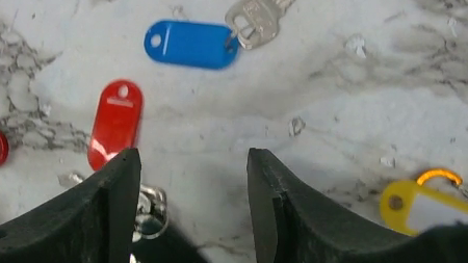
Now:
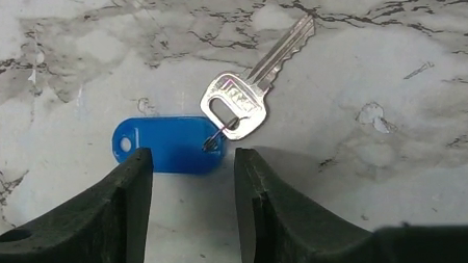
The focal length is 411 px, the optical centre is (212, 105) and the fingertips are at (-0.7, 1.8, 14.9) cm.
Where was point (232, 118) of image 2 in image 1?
[249, 31]
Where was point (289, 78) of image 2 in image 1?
[299, 8]
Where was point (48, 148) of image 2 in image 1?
[85, 35]
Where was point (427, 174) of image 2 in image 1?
[388, 91]
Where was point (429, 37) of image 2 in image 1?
out of view
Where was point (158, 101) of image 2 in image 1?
[191, 10]
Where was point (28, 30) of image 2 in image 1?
out of view
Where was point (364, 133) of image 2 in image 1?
[347, 56]
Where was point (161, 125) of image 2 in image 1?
[189, 28]
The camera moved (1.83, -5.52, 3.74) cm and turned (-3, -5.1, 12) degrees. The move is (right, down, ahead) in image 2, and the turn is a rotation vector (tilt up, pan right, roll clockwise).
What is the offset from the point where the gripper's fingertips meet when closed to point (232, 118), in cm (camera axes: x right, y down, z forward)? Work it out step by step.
Same point in image 1: (249, 31)
Lens distortion: small
Without the rotation = (249, 31) rotated by (3, 5.1, -12) degrees = (268, -2)
Disparity in y = -2 - 118 = -120 px
Pixels from centre = -2 - 105 = -107 px
Depth = (focal length · move down - pixels from centre · move ahead) / disparity = (411 · (-5.52) - (-107) · 3.74) / (-120) = (-2268.72 - (-400.18)) / (-120) = -1868.54 / (-120) = 15.6 cm
Right of the camera = (x - centre x) · depth / focal length = (232 - 212) · 15.6 / 411 = 0.8 cm
Down from the camera = (y - centre y) · depth / focal length = (118 - 105) · 15.6 / 411 = 0.5 cm
From the fingertips = (right, down, depth) - fingertips = (0.8, 0.5, 15.6) - (-0.7, 1.8, 14.9) = (1.5, -1.3, 0.7) cm
Is that point where the fingertips would close? maybe
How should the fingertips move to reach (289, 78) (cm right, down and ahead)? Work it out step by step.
Same point in image 1: (299, 8)
Lens distortion: small
Without the rotation = (299, 8) rotated by (3, 5.1, -12) degrees = (314, -38)
Disparity in y = -38 - 78 = -116 px
Pixels from centre = -38 - 105 = -143 px
Depth = (focal length · move down - pixels from centre · move ahead) / disparity = (411 · (-5.52) - (-143) · 3.74) / (-116) = (-2268.72 - (-534.82)) / (-116) = -1733.9 / (-116) = 14.9 cm
Right of the camera = (x - centre x) · depth / focal length = (289 - 212) · 14.9 / 411 = 2.8 cm
Down from the camera = (y - centre y) · depth / focal length = (78 - 105) · 14.9 / 411 = -1.0 cm
From the fingertips = (right, down, depth) - fingertips = (2.8, -1.0, 14.9) - (-0.7, 1.8, 14.9) = (3.5, -2.8, 0.0) cm
Is that point where the fingertips would close? no
